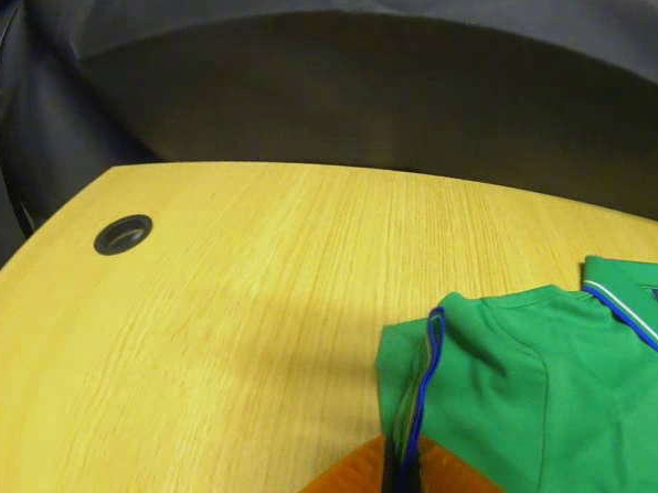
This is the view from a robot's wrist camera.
closer one (the wooden tabletop at column 200, row 334, point column 286, row 490)	point column 286, row 490
the green shirt at column 608, row 422 camera range	118 mm
point column 337, row 485 depth value	92 mm
estimated 3D distance, the wooden tabletop at column 200, row 334 to the green shirt at column 608, row 422	231 mm
